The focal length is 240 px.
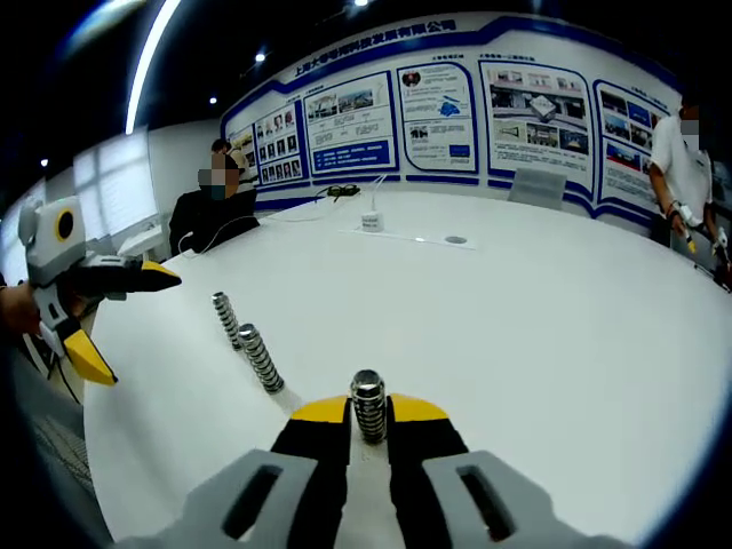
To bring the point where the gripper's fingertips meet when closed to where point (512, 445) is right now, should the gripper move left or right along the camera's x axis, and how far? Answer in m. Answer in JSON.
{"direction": "right", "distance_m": 0.082}

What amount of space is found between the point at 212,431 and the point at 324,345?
122 millimetres

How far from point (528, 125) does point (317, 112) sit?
2228 mm

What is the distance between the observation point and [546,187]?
3.789 feet

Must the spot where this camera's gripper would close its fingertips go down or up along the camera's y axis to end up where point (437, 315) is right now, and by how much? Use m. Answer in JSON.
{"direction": "up", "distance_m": 0.030}

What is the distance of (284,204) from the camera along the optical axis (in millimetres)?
3309

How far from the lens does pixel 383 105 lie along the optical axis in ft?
6.095

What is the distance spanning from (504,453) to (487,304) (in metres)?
0.162

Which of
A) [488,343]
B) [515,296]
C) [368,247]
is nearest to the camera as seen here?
[488,343]

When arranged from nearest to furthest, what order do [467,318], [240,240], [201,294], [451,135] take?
[467,318], [201,294], [240,240], [451,135]

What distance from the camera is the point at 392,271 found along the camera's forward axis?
32.0 centimetres

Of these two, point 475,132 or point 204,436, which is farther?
point 475,132

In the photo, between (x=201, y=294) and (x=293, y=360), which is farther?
(x=201, y=294)

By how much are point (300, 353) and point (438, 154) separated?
2.163m

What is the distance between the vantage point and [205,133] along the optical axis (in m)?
3.139

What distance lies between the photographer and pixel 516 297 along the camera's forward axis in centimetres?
23.7

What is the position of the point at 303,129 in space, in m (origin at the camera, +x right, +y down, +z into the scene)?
(-0.821, -1.891, 2.461)

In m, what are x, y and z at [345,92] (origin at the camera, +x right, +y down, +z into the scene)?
(-0.255, -2.015, 1.947)

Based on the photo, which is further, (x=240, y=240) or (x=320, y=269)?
(x=240, y=240)

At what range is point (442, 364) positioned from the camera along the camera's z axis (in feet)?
0.566

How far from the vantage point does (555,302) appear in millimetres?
219

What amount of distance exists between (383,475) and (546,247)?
1.481 feet

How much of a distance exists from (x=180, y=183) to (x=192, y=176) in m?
0.288

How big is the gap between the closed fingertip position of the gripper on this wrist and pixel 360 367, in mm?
54

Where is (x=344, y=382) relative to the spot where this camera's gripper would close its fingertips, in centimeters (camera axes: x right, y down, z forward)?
(-2.3, 1.2, 4.1)

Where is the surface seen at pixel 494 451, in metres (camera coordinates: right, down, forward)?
(0.073, 0.099, 0.102)

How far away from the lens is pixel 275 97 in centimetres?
239.9
